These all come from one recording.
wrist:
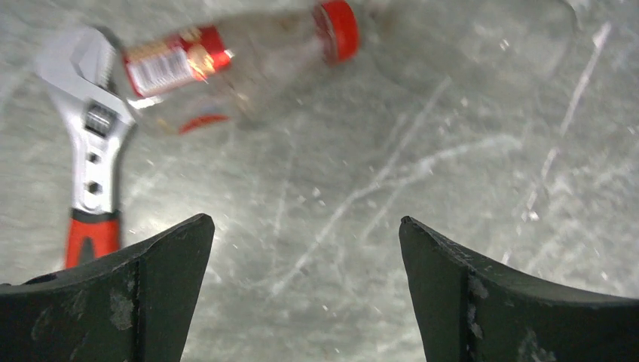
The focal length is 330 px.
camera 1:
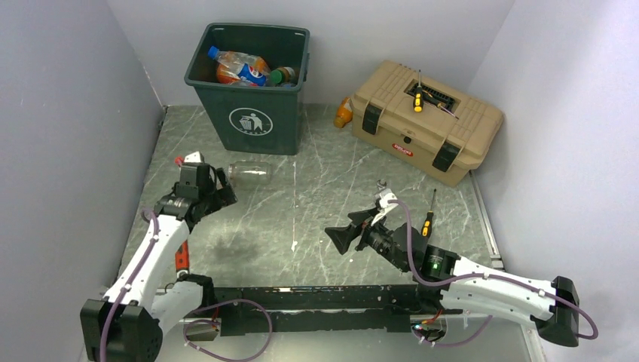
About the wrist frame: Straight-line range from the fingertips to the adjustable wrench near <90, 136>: 17.1 centimeters.
